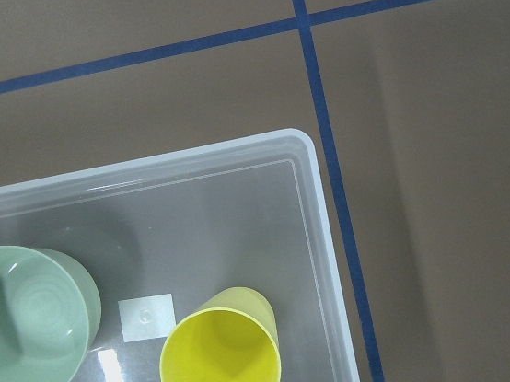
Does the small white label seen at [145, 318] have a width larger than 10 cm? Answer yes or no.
no
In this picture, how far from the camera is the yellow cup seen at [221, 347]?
approx. 338 mm
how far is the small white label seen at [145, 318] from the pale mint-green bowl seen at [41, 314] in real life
approx. 86 mm
